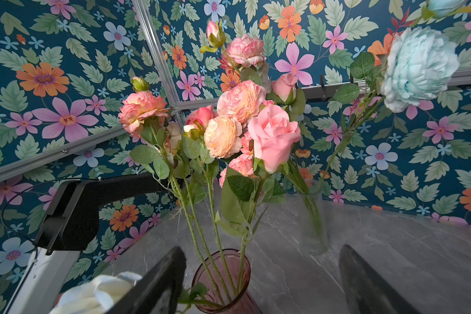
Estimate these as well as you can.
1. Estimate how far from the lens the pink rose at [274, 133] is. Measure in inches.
6.9 in
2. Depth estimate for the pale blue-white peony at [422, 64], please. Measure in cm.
18.1 cm
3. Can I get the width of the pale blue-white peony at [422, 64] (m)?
0.063 m
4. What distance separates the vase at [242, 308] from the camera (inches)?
11.8 in
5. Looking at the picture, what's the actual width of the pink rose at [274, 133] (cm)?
4.8 cm
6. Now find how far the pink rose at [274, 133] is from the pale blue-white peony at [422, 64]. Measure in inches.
6.3 in
